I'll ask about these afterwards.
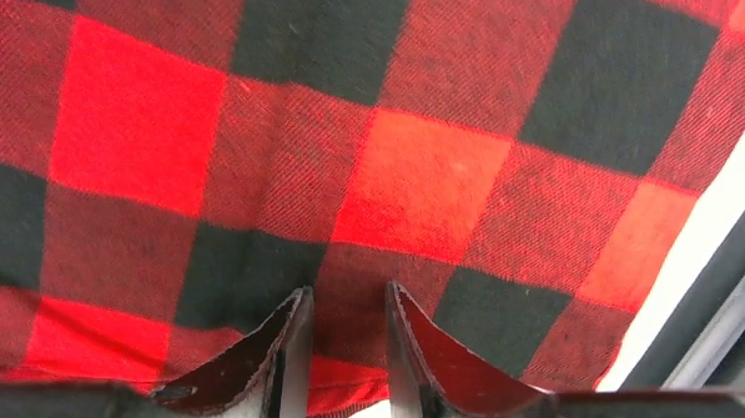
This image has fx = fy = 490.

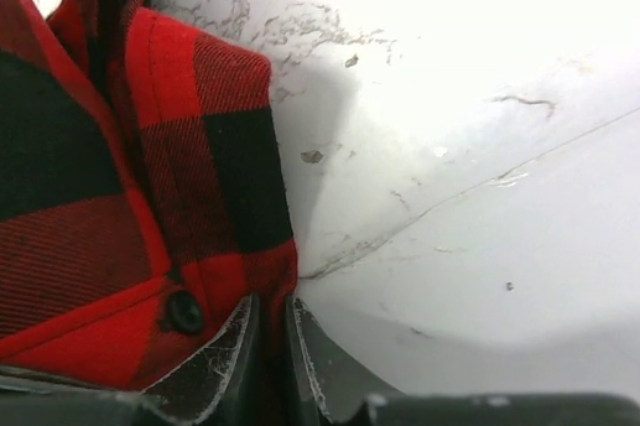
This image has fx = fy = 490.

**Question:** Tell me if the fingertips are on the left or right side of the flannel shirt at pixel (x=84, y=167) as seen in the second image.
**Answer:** Right

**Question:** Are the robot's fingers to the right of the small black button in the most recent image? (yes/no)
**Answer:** Yes

